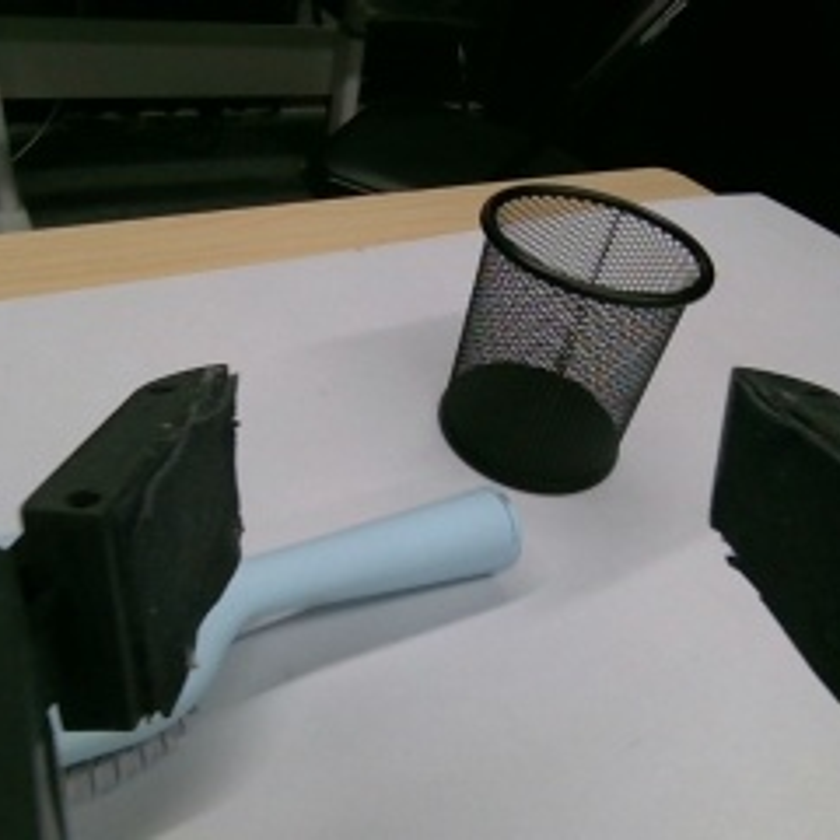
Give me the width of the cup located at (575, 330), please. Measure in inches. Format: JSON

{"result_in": 3}

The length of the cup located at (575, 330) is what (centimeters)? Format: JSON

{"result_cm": 13}

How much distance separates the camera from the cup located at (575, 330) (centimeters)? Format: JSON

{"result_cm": 27}

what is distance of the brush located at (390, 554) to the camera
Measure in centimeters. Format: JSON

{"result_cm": 25}

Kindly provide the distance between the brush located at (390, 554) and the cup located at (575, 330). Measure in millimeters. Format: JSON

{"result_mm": 101}

